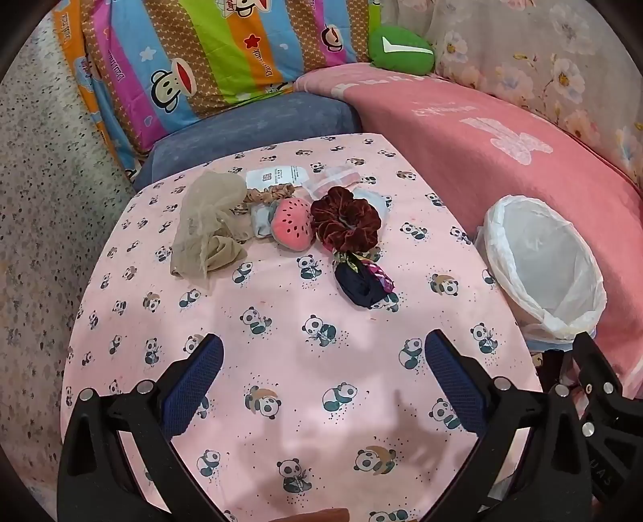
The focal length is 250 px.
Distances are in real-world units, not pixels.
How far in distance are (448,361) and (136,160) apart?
1183mm

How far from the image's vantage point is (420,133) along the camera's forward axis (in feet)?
1.738

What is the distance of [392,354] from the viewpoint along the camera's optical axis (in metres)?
0.221

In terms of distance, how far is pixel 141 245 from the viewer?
368 millimetres

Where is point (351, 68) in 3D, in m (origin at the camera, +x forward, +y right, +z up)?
(0.924, 0.140, 0.932)

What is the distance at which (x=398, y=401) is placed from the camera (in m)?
0.190

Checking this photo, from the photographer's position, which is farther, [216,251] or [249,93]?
[249,93]

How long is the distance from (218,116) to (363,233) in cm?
93.9

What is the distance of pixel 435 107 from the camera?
0.546 m

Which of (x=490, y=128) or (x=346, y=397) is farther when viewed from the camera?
(x=490, y=128)

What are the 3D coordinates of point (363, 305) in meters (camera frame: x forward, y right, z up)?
(0.253, 0.043, -0.047)

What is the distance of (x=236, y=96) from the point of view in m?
0.840

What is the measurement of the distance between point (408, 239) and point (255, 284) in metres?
0.202

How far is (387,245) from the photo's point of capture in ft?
1.000

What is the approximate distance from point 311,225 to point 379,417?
0.758 feet

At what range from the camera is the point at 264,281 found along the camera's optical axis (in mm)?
291

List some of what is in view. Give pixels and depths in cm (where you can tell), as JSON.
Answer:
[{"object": "striped monkey-print quilt", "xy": [193, 68], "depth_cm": 63.3}, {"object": "dark red scrunchie", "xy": [345, 219], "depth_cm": 28.0}, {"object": "clear packet", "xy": [333, 180]}, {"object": "pink strawberry plush", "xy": [291, 223], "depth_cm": 28.9}, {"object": "navy scrunchie", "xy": [361, 281], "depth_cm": 23.6}, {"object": "white liner", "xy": [542, 269]}]

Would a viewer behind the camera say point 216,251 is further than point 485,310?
Yes
